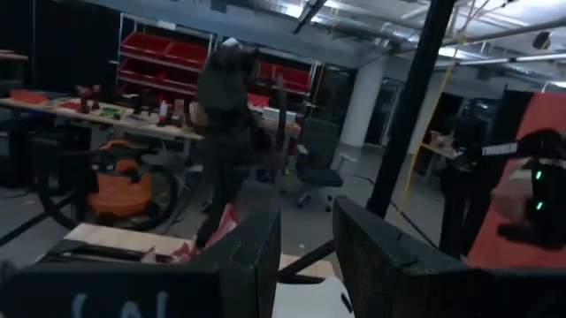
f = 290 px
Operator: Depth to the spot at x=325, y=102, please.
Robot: Around 523.7 centimetres.
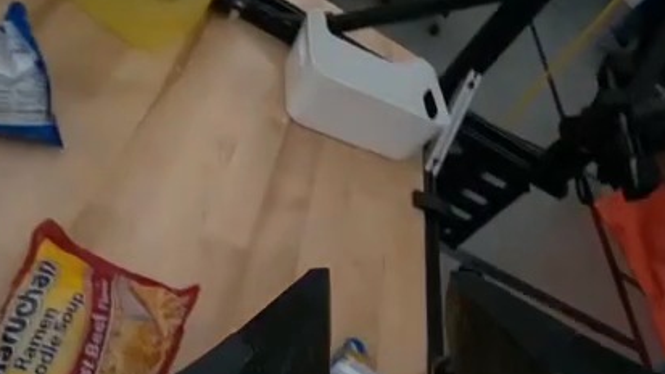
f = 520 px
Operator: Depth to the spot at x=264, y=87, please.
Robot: Around 64.4 centimetres.
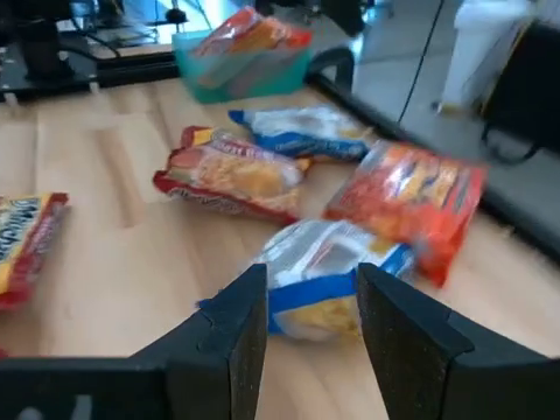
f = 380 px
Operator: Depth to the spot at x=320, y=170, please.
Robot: Around 41.4 centimetres.
